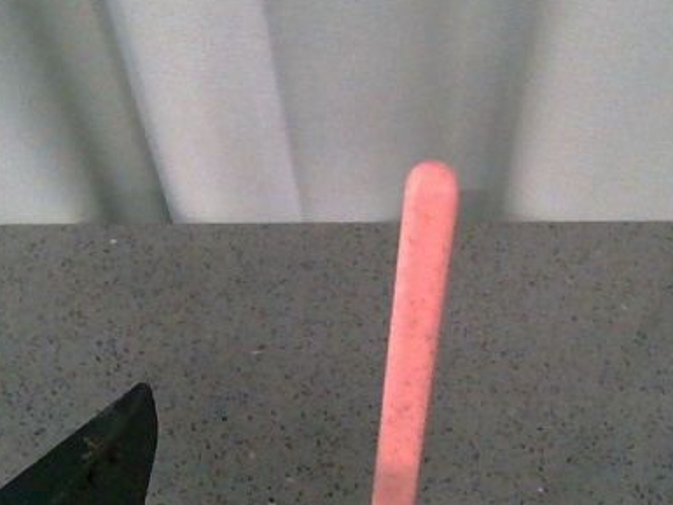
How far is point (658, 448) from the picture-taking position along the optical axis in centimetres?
29.0

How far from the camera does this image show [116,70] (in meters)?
0.361

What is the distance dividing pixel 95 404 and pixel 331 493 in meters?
0.114

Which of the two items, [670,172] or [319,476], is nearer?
[319,476]

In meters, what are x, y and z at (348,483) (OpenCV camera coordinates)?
(0.005, 0.094, 0.285)

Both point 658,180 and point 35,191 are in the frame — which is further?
point 35,191

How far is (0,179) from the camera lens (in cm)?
37.0

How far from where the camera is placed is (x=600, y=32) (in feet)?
0.961

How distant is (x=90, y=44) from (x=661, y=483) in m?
0.333

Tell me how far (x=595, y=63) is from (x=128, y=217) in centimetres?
27.6

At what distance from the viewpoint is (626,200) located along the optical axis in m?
0.371

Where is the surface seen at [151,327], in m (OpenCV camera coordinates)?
(-0.089, 0.036, 0.342)

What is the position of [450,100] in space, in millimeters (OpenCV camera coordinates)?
(60, -80, 362)

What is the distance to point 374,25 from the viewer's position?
303 mm

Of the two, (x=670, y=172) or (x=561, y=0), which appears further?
(x=670, y=172)

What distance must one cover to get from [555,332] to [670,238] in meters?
0.098

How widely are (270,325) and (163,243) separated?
0.275 feet

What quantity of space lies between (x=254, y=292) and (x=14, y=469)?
130mm

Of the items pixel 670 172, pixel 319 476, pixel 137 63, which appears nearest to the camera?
pixel 319 476

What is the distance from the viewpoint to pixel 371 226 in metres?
0.384

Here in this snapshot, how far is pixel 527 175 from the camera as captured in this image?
36.8cm

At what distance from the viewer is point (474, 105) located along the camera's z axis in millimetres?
364

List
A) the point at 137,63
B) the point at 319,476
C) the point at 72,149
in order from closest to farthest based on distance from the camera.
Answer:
the point at 319,476 → the point at 137,63 → the point at 72,149
